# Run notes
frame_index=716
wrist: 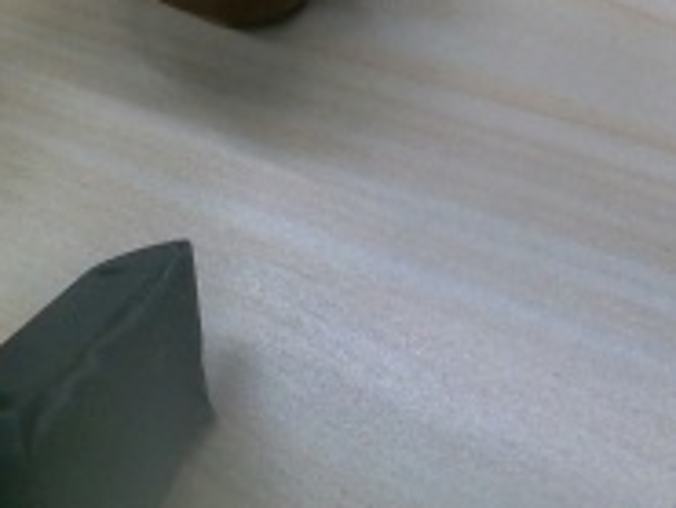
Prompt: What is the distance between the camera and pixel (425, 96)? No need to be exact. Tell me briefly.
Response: It's roughly 124 mm from the lens.

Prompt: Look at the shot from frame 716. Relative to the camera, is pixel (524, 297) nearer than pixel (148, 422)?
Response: no

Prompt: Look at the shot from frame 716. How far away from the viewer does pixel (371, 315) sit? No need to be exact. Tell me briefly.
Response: Somewhere near 110 mm.

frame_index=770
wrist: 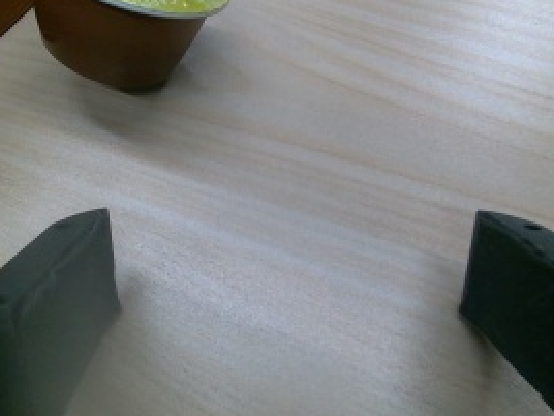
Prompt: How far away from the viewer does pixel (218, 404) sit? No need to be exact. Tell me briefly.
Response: 93 mm.

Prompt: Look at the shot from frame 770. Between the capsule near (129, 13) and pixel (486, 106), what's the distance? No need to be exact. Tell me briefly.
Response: They're about 102 mm apart.

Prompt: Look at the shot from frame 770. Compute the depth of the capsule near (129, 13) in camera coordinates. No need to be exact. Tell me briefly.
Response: About 99 mm from the camera.

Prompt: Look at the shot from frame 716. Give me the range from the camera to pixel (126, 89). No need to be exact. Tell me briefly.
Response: Somewhere near 131 mm.

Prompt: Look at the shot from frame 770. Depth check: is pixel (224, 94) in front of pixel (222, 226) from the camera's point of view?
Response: no

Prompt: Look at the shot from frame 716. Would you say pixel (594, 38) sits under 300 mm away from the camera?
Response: yes

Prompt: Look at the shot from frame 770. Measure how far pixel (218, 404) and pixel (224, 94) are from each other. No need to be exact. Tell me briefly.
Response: About 84 mm apart.

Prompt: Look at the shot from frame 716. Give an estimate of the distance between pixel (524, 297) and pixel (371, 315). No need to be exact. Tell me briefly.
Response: Straight line: 21 mm.

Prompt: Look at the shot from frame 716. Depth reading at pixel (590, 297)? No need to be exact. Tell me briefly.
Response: Depth: 107 mm.

